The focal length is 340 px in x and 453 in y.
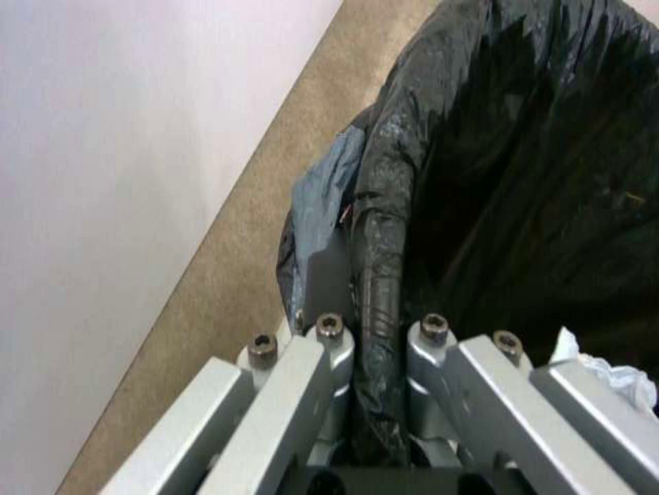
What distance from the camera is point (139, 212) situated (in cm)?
34.4

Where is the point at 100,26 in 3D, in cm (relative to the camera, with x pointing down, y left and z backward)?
(-11.3, 15.7, -23.0)

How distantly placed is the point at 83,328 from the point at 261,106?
1.218ft

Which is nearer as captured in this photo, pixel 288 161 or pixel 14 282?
pixel 14 282

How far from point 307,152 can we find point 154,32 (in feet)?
1.246

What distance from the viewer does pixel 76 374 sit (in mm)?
329

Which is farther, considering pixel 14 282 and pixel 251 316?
pixel 251 316

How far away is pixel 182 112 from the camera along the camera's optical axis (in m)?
0.359

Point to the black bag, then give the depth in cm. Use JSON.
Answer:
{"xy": [522, 172], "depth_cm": 18.6}

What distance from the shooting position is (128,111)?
28.2cm

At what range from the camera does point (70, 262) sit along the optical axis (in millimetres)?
274

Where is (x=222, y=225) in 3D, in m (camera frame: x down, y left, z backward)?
(-0.025, 0.168, -0.534)

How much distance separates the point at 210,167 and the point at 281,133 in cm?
21.5

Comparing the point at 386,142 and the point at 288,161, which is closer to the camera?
the point at 386,142

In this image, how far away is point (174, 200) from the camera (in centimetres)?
40.1

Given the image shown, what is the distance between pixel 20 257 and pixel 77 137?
72 millimetres

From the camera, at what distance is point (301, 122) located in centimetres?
67.3

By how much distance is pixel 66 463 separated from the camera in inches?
14.25
